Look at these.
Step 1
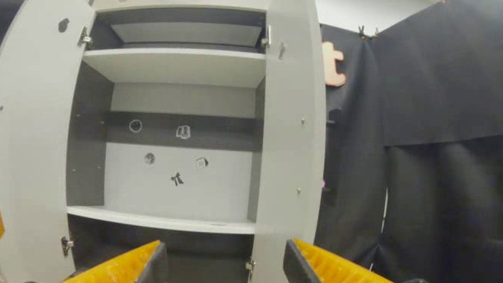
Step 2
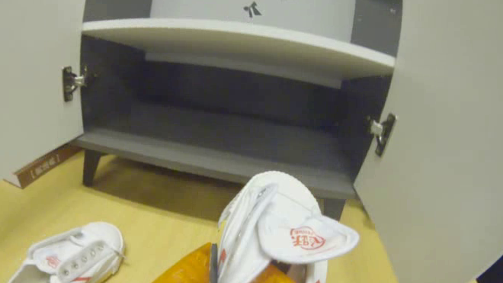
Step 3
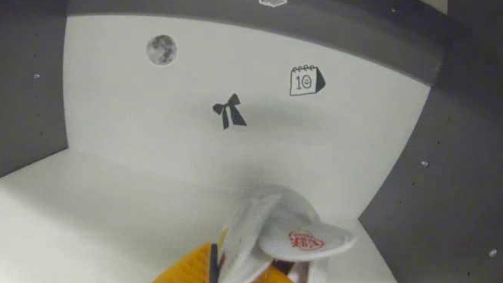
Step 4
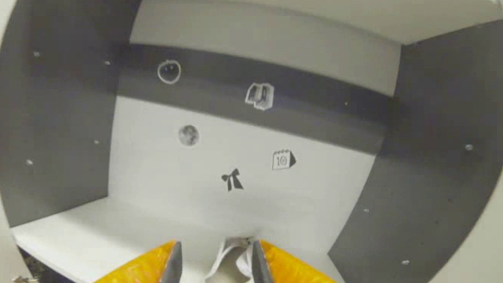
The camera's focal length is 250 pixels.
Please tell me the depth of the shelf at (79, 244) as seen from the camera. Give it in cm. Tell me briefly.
Maybe 24.6 cm.
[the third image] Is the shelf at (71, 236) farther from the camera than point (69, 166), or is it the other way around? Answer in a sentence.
Point (69, 166), it's more distant.
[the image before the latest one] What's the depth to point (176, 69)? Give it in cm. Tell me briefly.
26.5 cm from the camera.
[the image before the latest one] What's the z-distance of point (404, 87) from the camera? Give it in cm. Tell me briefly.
Close to 25.0 cm.
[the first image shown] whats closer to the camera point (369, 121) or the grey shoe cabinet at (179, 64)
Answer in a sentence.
The grey shoe cabinet at (179, 64) is closer to the camera.
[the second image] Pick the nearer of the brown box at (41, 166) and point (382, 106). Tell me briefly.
Point (382, 106), it seems.
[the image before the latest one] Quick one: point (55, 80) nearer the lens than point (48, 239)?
no
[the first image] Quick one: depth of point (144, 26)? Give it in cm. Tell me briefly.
64.2 cm from the camera.
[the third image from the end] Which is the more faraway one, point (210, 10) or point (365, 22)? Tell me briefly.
Point (210, 10).
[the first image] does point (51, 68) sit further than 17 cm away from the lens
yes
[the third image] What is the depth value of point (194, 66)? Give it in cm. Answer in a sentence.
The depth is 26.3 cm.
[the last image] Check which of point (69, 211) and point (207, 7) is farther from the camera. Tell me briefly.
Probably point (207, 7).
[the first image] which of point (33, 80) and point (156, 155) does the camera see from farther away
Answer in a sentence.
That's point (156, 155).
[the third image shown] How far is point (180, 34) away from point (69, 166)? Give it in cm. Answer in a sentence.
I get 25.6 cm.
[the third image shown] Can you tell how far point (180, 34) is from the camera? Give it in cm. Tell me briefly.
24.6 cm.
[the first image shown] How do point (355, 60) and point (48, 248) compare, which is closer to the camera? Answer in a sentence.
Point (48, 248) is closest.
